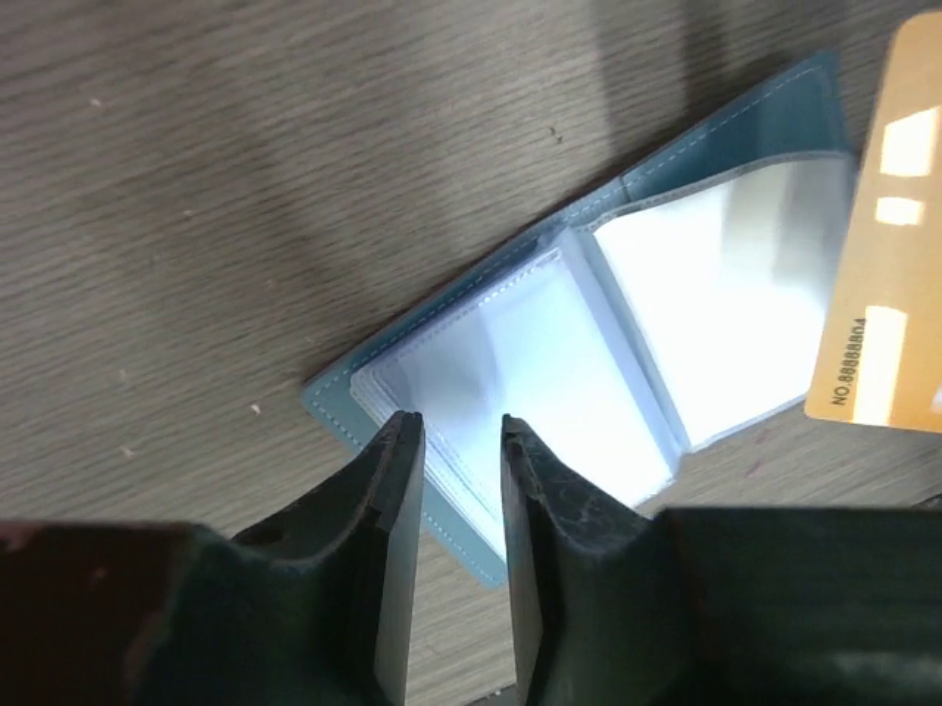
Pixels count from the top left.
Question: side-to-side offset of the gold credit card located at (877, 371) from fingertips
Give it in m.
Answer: Right 0.095 meters

